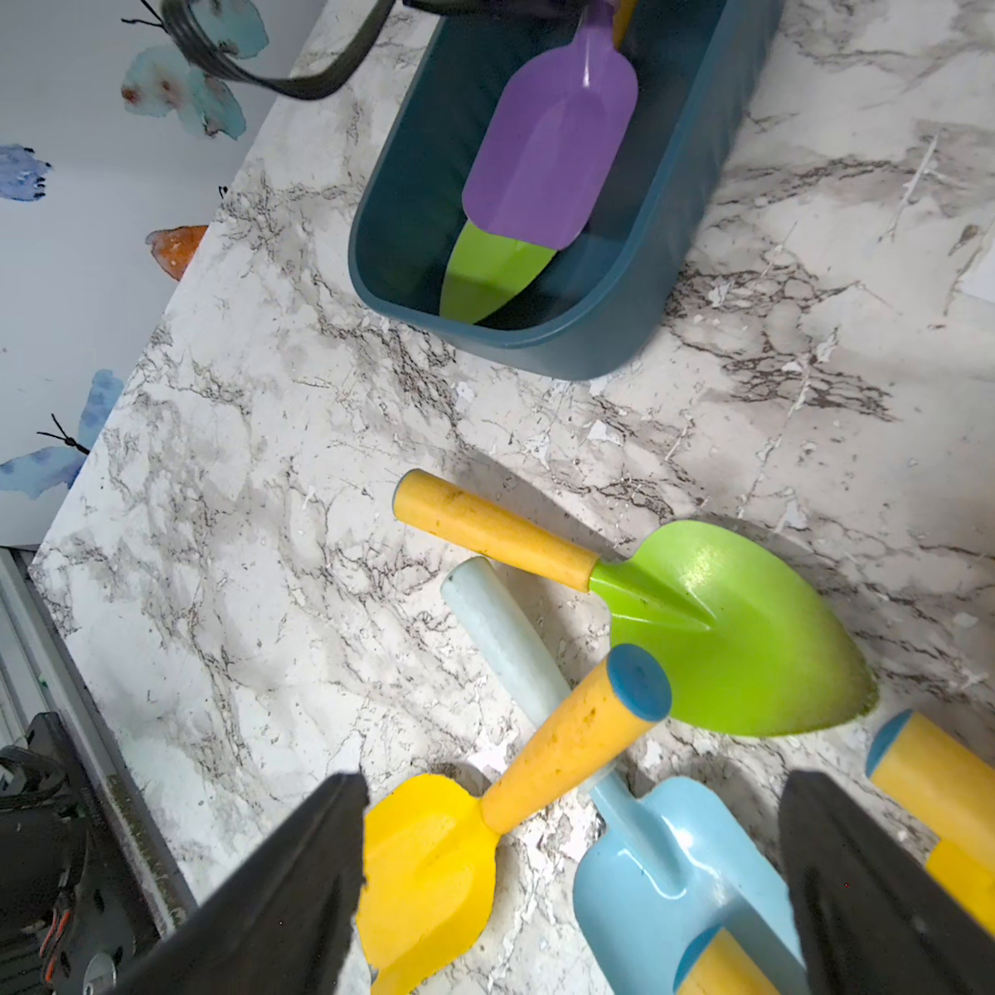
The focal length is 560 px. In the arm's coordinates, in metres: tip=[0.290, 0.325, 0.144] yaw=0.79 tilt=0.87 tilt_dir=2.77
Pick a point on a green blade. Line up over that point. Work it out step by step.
Green blade: pixel (492, 268)
Going straight down, the gripper lands at: (717, 744)
Error right in the image ≈ -0.099 m
Error up in the image ≈ 0.222 m
Image right, in the arm's axes = (cos(yaw), sin(yaw)) = (cos(0.79), sin(0.79)) = (0.704, 0.710)
Image up, in the arm's axes = (-sin(yaw), cos(yaw)) = (-0.710, 0.704)
Move = error right × image right + error up × image up = -0.099 × (0.704, 0.710) + 0.222 × (-0.710, 0.704) = (-0.227, 0.086) m
Target = tip + move = (0.290, 0.325) + (-0.227, 0.086) = (0.063, 0.411) m
Distance to move = √((-0.227)² + 0.086²) = 0.243 m
Lined up before moving (within 0.02 m)? 0.243 ≥ 0.02, so no
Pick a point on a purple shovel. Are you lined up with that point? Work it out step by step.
Purple shovel: pixel (552, 156)
Going straight down, the gripper lands at: (717, 744)
Error right in the image ≈ -0.060 m
Error up in the image ≈ 0.273 m
Image right, in the arm's axes = (cos(yaw), sin(yaw)) = (cos(0.79), sin(0.79)) = (0.704, 0.710)
Image up, in the arm's axes = (-sin(yaw), cos(yaw)) = (-0.710, 0.704)
Move = error right × image right + error up × image up = -0.060 × (0.704, 0.710) + 0.273 × (-0.710, 0.704) = (-0.236, 0.150) m
Target = tip + move = (0.290, 0.325) + (-0.236, 0.150) = (0.054, 0.475) m
Distance to move = √((-0.236)² + 0.150²) = 0.280 m
Lined up (within 0.02 m)? 0.280 ≥ 0.02, so no
